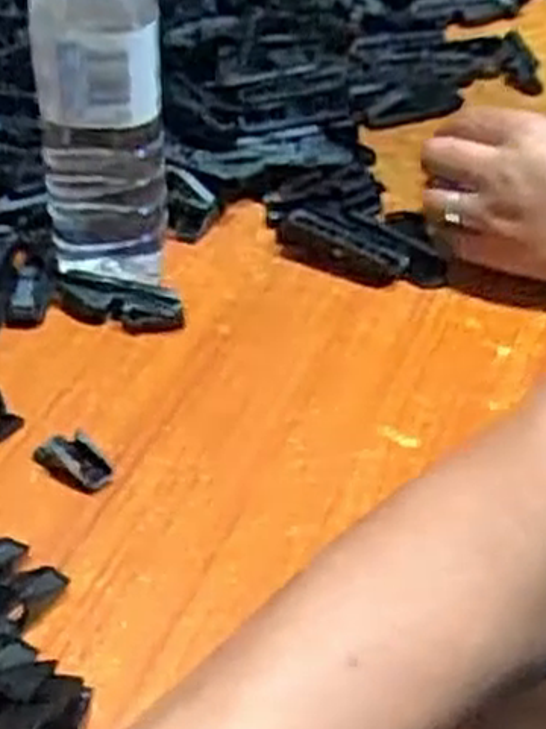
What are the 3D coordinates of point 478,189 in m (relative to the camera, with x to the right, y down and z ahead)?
(0.107, -0.091, 0.616)

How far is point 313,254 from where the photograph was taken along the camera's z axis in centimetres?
66.4

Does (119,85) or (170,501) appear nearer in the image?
(170,501)

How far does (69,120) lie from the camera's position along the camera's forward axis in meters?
0.59

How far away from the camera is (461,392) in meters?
0.57

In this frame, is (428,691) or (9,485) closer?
(428,691)

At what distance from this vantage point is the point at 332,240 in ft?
2.19

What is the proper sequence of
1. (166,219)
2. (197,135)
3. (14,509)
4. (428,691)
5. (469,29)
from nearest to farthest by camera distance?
(428,691) < (14,509) < (166,219) < (197,135) < (469,29)

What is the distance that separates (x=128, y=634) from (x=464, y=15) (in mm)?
683

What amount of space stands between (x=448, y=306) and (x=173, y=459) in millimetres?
194

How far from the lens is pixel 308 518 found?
1.649 ft

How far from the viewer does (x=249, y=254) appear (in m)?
0.68

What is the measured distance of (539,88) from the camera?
864mm

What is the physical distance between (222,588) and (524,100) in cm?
51.8

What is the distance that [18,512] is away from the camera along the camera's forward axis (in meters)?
0.50

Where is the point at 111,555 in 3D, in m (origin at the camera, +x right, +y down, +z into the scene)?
(-0.069, 0.082, 0.483)

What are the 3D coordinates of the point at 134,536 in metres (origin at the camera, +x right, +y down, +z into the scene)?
(-0.061, 0.075, 0.493)

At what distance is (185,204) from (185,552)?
0.27m

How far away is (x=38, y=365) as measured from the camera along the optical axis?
1.926 ft

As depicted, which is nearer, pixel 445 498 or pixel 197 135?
pixel 445 498

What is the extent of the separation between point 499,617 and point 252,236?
40.7 cm

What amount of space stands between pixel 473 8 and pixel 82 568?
68.1cm

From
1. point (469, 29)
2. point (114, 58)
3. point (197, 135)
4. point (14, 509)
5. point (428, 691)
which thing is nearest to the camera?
point (428, 691)
